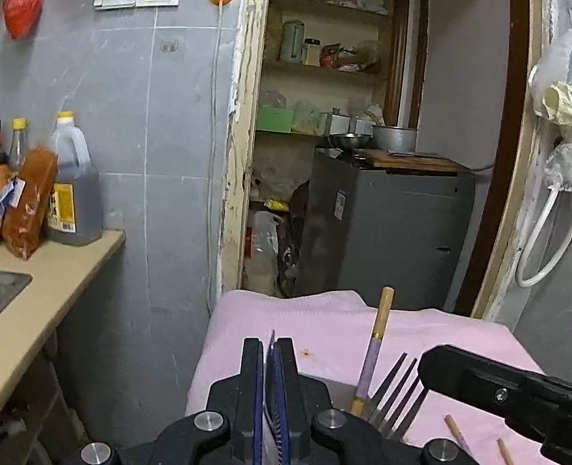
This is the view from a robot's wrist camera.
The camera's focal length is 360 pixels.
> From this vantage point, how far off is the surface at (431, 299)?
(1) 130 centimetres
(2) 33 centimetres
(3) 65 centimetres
1
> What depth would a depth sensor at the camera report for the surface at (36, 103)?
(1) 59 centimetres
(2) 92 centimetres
1
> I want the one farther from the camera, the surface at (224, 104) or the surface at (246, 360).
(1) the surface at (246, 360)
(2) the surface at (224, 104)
2
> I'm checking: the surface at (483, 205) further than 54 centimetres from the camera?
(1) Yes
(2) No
1
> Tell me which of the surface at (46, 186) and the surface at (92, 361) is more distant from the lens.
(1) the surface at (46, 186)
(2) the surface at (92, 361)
2
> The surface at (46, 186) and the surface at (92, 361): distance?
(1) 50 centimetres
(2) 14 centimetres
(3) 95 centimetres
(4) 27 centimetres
1
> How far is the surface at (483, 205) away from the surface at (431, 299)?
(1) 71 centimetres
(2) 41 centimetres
2
